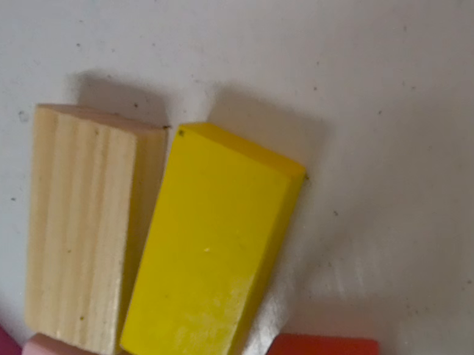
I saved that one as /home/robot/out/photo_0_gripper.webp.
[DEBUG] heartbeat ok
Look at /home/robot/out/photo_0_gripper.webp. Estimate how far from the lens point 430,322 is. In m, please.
around 0.101 m
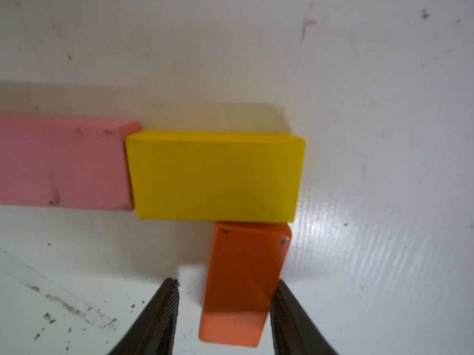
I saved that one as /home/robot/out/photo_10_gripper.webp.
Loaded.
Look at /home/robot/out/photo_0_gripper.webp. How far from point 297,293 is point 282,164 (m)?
around 0.037 m
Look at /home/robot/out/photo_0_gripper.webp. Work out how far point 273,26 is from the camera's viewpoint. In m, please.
around 0.105 m
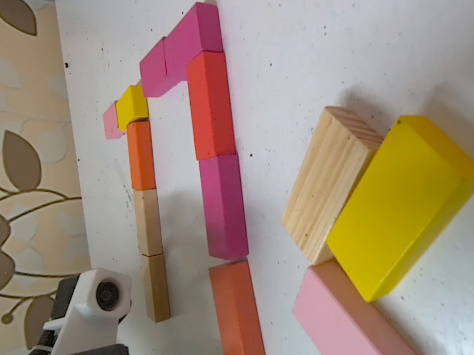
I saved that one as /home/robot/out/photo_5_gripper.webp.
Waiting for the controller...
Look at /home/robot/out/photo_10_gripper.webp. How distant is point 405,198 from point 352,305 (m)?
around 0.060 m
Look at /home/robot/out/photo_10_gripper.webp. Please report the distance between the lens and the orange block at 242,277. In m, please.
around 0.080 m
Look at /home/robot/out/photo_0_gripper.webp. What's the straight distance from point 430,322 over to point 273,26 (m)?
around 0.083 m
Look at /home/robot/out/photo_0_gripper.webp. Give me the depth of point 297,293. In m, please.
around 0.115 m
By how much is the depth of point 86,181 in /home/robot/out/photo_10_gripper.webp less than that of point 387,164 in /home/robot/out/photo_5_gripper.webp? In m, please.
0.059 m
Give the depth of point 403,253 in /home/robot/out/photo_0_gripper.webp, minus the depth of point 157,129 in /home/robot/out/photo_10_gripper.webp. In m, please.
0.029 m
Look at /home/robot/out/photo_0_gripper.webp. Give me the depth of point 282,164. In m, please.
around 0.103 m
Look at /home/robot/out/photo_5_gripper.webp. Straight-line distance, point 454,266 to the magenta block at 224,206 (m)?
around 0.135 m
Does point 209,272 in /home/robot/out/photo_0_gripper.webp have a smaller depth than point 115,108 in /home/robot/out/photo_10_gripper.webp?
no
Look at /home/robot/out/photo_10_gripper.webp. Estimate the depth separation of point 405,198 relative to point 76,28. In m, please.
around 0.026 m
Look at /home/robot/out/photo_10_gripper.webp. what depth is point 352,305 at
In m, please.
around 0.109 m
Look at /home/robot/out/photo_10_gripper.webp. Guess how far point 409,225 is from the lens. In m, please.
around 0.093 m
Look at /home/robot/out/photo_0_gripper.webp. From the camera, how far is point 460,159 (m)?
around 0.093 m
